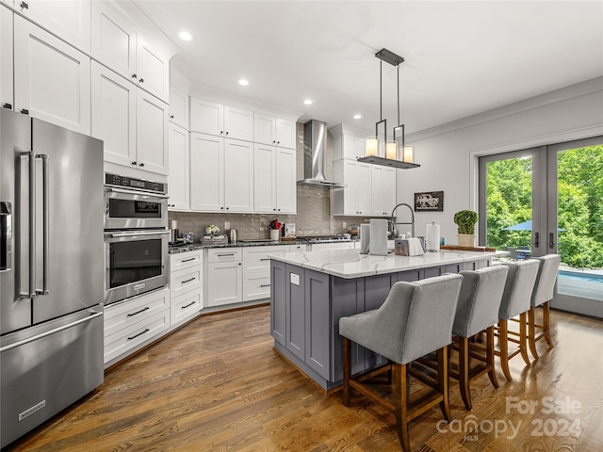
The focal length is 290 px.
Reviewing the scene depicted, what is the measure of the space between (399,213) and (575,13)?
3933 millimetres

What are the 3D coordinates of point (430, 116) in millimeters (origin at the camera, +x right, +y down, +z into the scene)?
(2156, -1840, 4848)

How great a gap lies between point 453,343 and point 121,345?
9.42ft

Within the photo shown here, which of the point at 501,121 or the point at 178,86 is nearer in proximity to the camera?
the point at 178,86

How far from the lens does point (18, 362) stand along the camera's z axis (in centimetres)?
155

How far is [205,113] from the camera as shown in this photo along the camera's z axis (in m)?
3.93

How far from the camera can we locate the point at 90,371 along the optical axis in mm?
1977

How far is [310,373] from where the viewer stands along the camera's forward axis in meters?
2.19

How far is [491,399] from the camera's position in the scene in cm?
197

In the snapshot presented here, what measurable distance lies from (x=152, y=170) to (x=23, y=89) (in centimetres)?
111

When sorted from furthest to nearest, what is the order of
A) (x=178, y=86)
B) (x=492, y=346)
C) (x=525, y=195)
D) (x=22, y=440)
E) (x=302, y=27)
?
(x=525, y=195)
(x=178, y=86)
(x=302, y=27)
(x=492, y=346)
(x=22, y=440)

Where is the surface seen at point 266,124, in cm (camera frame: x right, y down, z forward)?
(-54, -156, 446)

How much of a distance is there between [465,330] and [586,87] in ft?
12.6

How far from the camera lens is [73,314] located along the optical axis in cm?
186

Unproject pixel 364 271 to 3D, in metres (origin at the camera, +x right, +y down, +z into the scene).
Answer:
(0.38, 0.28, 1.76)

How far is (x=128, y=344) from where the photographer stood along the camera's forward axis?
8.04 ft

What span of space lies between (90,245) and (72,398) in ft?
3.20

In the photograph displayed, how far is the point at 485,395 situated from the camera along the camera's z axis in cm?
202

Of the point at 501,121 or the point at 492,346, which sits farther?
the point at 501,121

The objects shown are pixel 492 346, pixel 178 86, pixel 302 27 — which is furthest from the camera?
pixel 178 86

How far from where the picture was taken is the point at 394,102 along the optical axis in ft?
14.0

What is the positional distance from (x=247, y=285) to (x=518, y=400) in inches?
120

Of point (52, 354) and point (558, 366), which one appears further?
point (558, 366)
